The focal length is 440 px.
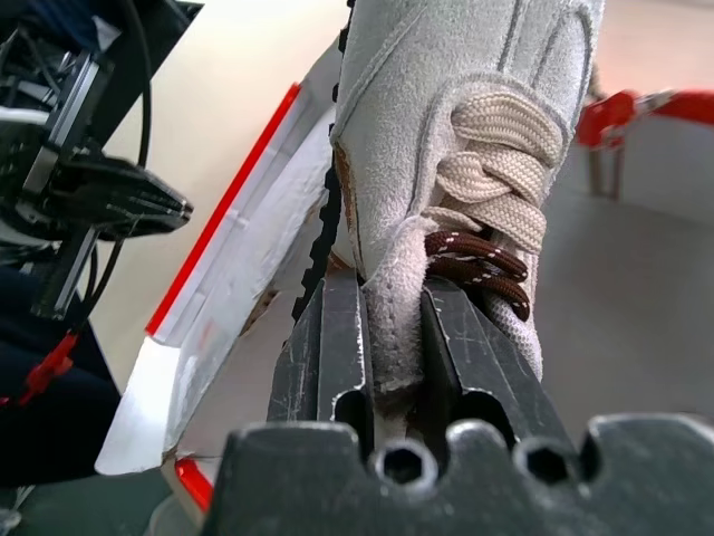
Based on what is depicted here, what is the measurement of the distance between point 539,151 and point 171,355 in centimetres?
26.5

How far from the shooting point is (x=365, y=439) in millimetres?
63

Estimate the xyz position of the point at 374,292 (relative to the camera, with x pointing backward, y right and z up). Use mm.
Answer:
(-81, 4, -4)

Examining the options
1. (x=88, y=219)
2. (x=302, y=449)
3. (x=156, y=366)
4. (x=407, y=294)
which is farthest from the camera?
(x=156, y=366)

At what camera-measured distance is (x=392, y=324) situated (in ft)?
0.26

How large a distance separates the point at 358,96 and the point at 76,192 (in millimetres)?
163

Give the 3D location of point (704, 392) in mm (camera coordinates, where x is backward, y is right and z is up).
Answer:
(-178, 145, -51)

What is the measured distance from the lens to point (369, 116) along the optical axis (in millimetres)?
92

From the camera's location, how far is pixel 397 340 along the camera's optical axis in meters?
0.08

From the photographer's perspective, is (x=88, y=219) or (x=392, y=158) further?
(x=88, y=219)

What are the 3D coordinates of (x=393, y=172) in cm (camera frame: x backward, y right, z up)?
(-8.8, 0.9, 1.9)

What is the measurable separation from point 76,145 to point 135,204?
1.78 inches

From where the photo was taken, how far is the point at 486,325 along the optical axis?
0.07 meters

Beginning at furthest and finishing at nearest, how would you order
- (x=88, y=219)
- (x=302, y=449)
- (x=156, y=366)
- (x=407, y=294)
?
(x=156, y=366) > (x=88, y=219) > (x=407, y=294) > (x=302, y=449)

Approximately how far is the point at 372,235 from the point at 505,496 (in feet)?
0.18

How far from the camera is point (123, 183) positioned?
0.645 feet

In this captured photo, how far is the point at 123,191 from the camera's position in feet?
0.64

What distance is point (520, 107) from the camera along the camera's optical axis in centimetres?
9.1

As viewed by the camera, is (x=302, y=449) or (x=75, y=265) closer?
(x=302, y=449)

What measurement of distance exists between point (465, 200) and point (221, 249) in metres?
0.25

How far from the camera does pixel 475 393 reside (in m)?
0.06

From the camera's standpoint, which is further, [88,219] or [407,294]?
[88,219]
